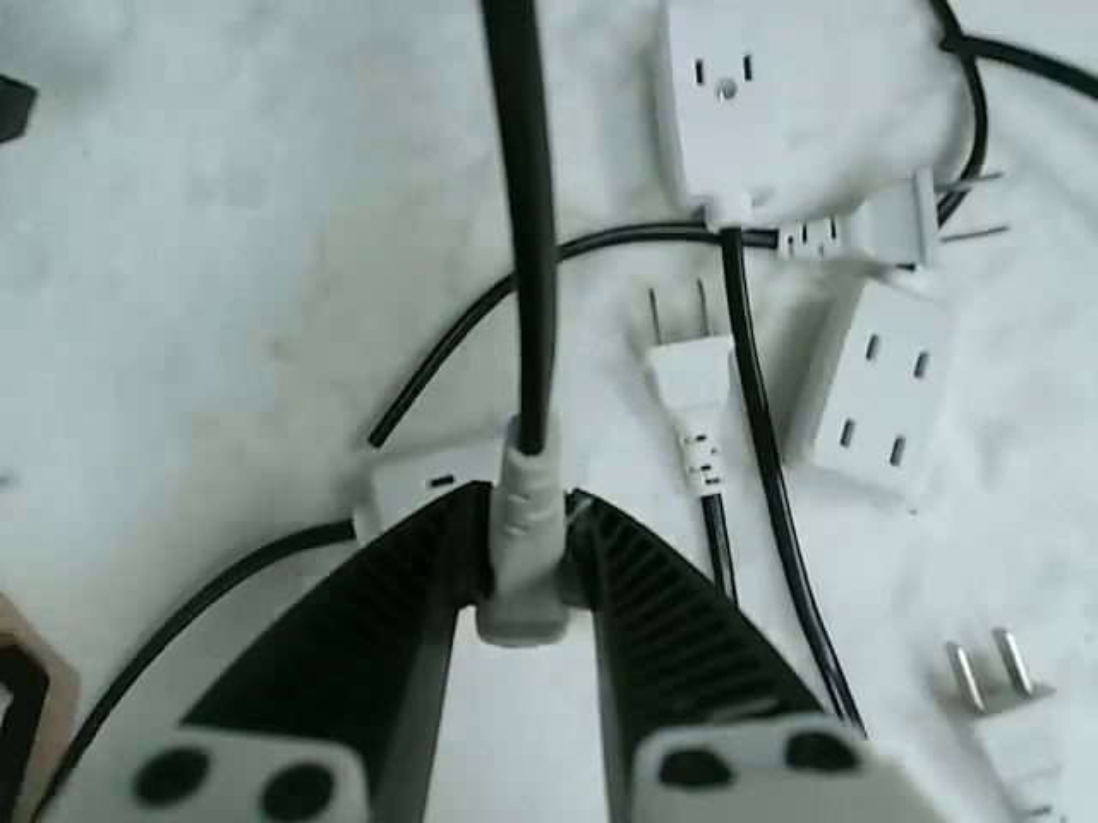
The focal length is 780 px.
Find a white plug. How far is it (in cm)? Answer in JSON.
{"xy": [870, 402], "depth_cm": 18.5}
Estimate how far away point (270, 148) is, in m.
0.219
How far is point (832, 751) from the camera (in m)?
0.076
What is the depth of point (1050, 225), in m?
0.210
